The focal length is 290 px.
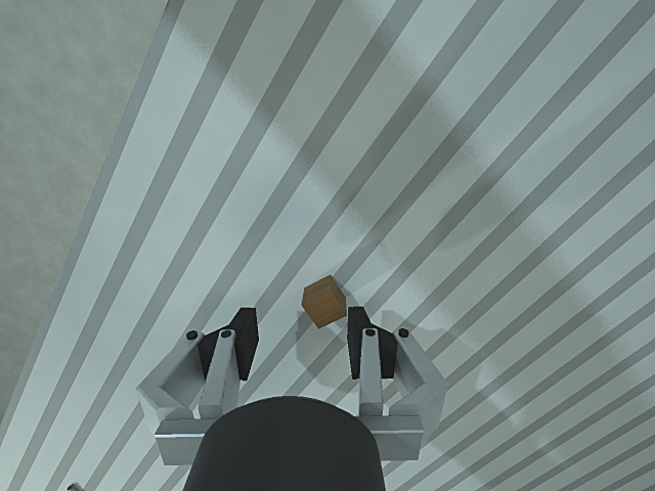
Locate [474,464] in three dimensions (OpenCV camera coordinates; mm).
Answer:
(127, 191, 249)

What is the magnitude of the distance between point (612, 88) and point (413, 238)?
0.118m

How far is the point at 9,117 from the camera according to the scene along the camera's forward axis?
841mm

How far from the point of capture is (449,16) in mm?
131

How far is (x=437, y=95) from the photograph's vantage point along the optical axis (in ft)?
0.470

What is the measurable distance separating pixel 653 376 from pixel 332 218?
26.3cm

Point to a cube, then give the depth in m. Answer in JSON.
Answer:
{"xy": [324, 302], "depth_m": 0.166}

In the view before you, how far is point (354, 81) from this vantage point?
5.57 inches

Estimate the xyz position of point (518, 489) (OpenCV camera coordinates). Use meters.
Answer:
(0.174, 0.222, 0.261)

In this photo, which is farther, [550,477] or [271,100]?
[550,477]

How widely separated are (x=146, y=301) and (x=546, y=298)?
0.859ft

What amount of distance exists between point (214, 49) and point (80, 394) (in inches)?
10.54

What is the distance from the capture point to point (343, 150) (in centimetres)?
15.4

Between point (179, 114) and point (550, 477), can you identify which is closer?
point (179, 114)

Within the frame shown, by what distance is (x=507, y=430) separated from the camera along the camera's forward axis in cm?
23.2

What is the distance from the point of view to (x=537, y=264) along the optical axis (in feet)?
0.580

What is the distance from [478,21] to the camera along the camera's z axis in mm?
132

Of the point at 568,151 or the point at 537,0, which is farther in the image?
the point at 568,151
